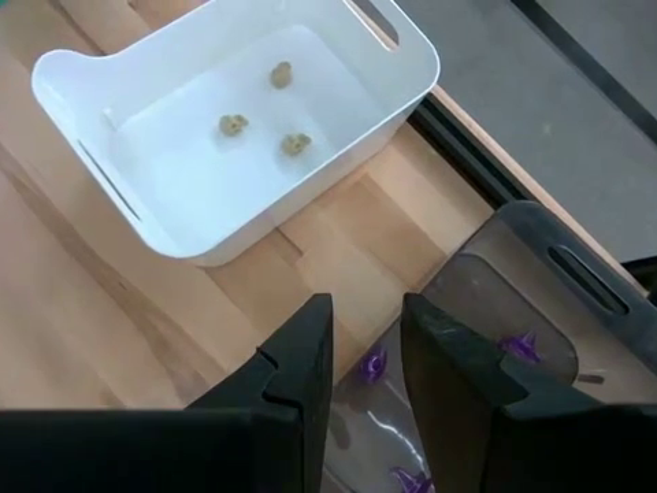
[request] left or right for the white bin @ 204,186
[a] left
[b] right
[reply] [a] left
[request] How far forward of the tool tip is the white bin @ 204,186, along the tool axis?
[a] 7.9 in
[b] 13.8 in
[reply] [a] 7.9 in
